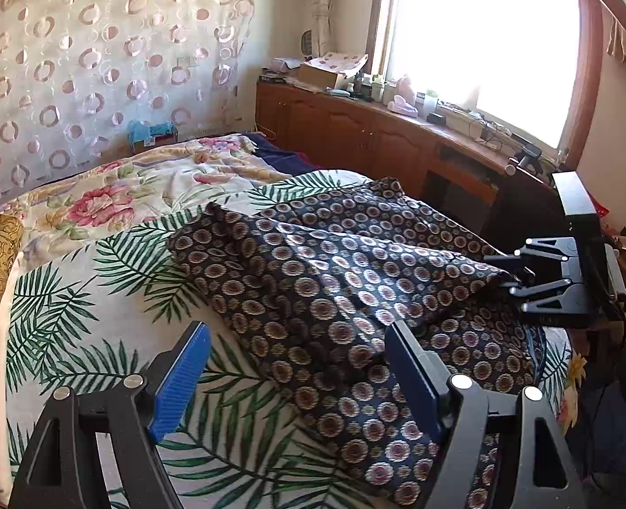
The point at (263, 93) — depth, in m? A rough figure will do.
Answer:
Roughly 1.78 meters
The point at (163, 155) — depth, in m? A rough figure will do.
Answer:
Roughly 1.00 meters
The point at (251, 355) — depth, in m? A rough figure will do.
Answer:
Roughly 0.18 meters
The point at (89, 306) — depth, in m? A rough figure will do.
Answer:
Roughly 0.18 meters
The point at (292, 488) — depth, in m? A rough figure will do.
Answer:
Roughly 0.12 meters
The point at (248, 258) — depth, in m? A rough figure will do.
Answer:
Roughly 0.22 meters
